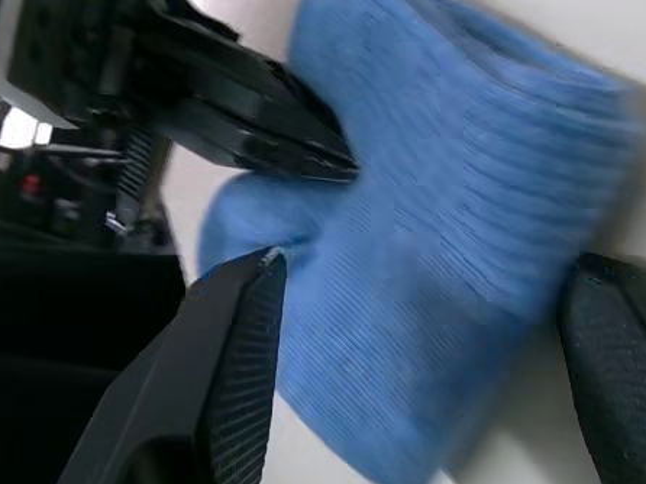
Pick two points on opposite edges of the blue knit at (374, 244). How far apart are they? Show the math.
Physical size ≈ 9.4 cm
Opposite edges: (290, 403), (495, 20)
Size in pixels = √((495 - 290)² + (403 - 20)²) = 434 px
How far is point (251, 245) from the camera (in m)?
0.15
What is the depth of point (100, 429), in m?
0.06
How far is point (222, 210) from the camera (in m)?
0.16
